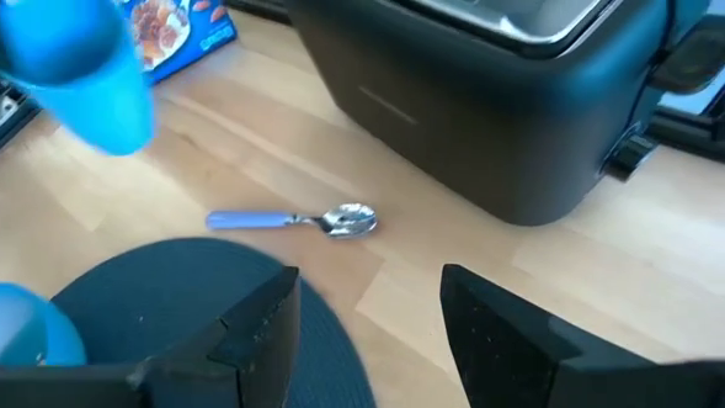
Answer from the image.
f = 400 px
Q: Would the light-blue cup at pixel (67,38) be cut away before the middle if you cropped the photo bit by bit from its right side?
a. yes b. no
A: b
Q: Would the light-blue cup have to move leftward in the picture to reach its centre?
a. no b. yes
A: a
